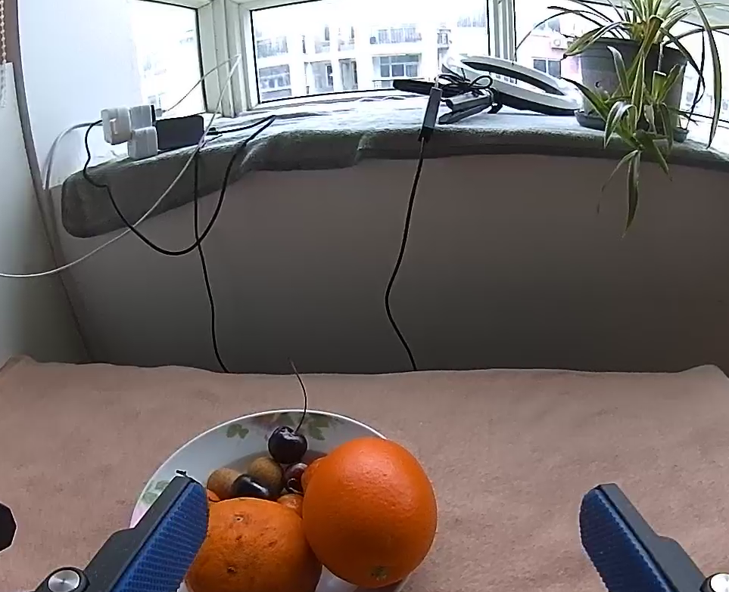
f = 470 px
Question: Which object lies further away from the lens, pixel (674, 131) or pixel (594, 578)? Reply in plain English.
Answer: Pixel (674, 131) is more distant.

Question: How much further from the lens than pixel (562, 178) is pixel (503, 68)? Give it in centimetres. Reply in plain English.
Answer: That's about 35.9 cm.

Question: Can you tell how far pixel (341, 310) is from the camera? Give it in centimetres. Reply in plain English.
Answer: Looks like 52.3 cm.

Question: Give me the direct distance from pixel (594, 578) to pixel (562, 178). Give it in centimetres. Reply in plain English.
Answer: My estimate is 37.2 cm.

